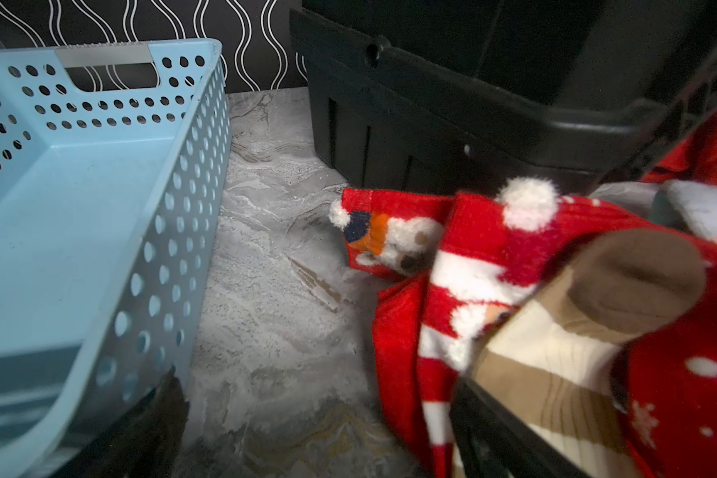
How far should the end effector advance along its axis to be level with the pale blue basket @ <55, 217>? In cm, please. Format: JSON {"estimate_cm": 14.8}
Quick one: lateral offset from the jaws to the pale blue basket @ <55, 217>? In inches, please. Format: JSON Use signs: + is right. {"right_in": -8.5}
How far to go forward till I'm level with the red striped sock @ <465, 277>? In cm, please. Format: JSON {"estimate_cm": 2.8}
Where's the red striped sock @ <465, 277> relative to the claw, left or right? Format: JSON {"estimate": "right"}
